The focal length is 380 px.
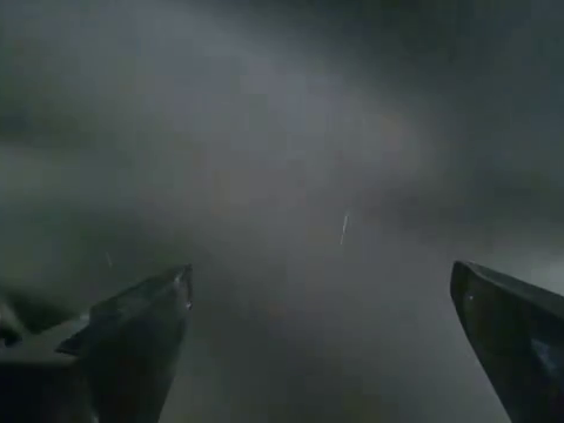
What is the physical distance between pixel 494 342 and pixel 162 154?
267mm

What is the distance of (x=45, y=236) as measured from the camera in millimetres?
375

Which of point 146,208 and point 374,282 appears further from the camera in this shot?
point 146,208

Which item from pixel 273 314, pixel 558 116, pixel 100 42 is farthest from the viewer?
pixel 100 42

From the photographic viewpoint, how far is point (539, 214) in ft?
0.650

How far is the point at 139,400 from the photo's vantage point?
0.076m

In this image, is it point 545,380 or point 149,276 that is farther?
point 149,276

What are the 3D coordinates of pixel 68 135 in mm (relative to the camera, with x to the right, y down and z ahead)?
(-190, -67, 343)

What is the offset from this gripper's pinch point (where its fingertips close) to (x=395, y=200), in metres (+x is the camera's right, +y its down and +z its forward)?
(0.055, -0.025, 0.121)

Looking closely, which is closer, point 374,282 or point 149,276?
point 374,282

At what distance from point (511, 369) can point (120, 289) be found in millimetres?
326

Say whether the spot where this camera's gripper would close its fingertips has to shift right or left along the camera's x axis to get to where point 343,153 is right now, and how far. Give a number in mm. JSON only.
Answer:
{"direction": "right", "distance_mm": 25}

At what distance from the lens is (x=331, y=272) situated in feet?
0.831

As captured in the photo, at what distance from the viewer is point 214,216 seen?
0.941 ft

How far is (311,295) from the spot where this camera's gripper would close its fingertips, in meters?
0.158

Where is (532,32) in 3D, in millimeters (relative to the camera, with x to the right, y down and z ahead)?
(129, -92, 190)

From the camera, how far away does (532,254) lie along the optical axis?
0.662 feet

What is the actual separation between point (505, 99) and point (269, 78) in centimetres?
14.2

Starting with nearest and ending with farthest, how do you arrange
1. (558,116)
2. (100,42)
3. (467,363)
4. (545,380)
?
(545,380) < (558,116) < (467,363) < (100,42)

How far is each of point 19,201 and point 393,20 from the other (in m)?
0.380

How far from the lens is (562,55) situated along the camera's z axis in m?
0.185

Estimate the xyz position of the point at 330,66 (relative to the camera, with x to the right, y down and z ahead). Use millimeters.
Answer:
(30, -90, 236)

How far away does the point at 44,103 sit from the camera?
0.352 meters

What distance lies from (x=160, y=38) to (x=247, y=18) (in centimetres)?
7.5

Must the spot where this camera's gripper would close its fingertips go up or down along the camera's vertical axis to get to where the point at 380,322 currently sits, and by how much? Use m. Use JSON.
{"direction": "down", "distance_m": 0.053}

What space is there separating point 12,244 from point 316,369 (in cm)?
34.0

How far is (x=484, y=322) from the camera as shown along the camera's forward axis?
0.293 feet
